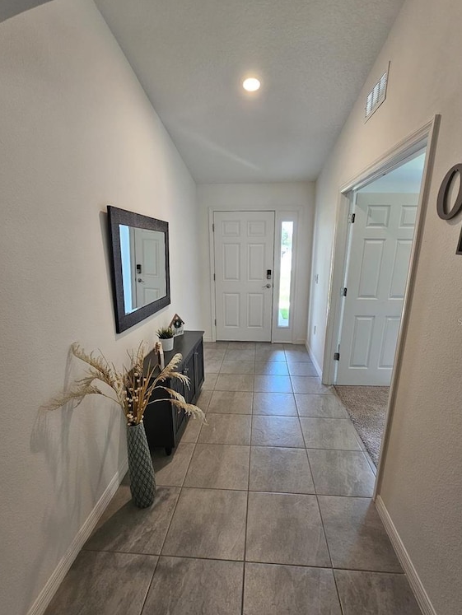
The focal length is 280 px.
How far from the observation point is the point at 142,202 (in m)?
2.11

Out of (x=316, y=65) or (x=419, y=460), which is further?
(x=316, y=65)

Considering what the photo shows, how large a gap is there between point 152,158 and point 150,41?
2.37 ft

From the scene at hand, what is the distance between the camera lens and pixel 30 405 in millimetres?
1051

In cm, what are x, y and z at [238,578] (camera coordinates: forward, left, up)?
(120, -3, -123)

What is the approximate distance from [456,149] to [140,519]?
228 centimetres

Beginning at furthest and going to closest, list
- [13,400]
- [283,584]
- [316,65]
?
[316,65] > [283,584] > [13,400]

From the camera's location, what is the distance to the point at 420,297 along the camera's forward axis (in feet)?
4.15

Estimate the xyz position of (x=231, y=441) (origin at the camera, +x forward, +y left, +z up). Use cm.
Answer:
(213, -1, -106)

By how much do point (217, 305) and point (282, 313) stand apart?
1035 mm

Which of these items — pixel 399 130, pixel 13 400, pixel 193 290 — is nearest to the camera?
pixel 13 400

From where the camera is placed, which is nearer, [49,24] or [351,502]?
[49,24]

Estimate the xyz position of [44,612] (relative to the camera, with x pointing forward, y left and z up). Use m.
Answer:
(1.10, 0.77, -1.26)

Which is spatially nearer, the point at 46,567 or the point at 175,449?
the point at 46,567

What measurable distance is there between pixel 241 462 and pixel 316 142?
9.76 ft

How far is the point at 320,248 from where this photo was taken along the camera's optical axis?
3.52 meters

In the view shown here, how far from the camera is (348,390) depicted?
9.47 ft

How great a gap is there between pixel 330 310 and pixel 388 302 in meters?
0.56

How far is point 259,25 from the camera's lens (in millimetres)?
1590

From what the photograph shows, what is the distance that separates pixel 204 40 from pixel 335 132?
59.6 inches

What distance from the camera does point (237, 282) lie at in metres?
4.31

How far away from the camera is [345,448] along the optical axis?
6.68 feet

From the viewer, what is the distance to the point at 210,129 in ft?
8.67
